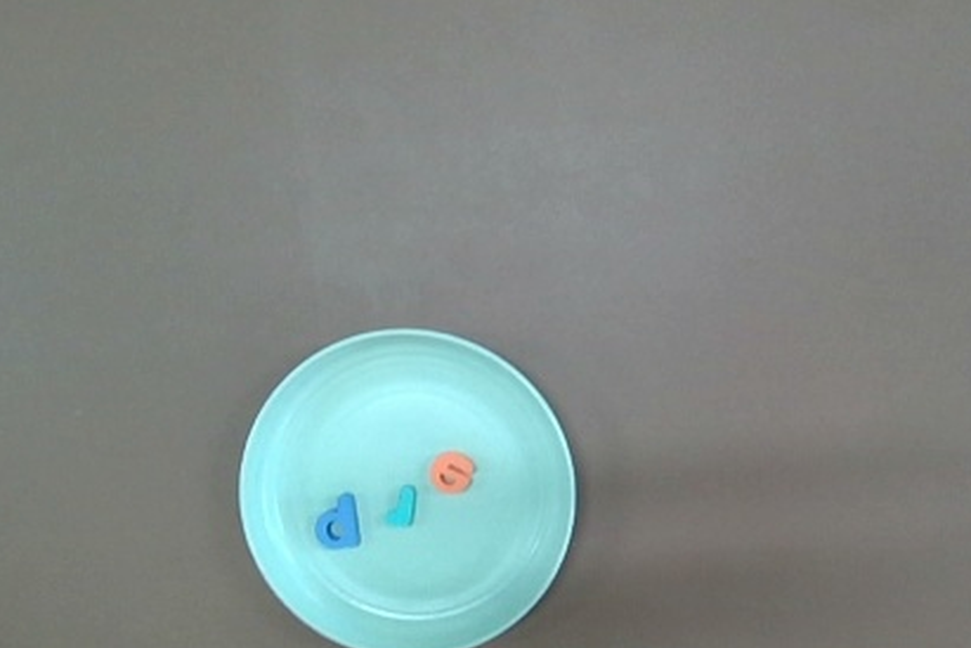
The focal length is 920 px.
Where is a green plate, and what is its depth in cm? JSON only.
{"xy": [412, 601], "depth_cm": 56.9}
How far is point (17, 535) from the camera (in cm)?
56.7
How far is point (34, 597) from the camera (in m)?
0.572
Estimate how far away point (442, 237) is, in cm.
54.7
